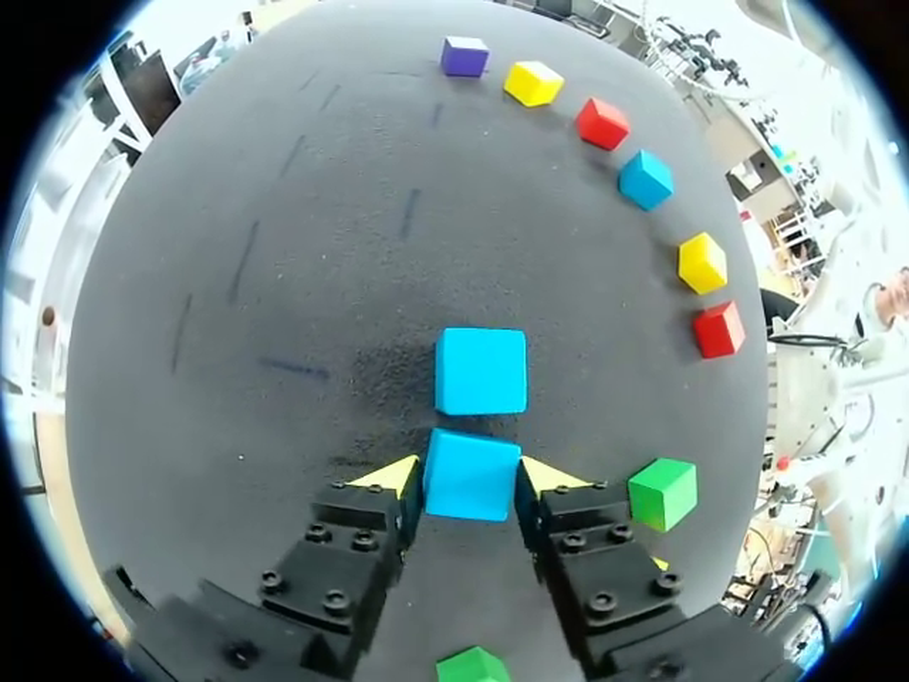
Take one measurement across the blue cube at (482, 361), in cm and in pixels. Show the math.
Physical span ≈ 3.0 cm
Edge pixels: (482, 328), (482, 414)
Apparent span = 414 - 328 = 86 px
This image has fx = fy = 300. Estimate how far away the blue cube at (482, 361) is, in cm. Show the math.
Distance = focal length * physical span / apparent span = 300 * 3.0 / 86 = 10.5 cm
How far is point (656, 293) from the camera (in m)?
0.169
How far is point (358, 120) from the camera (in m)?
0.145
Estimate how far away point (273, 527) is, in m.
0.101
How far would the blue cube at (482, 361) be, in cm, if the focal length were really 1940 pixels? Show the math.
Distance = focal length * physical span / apparent span = 1940 * 3.0 / 86 = 67.7 cm
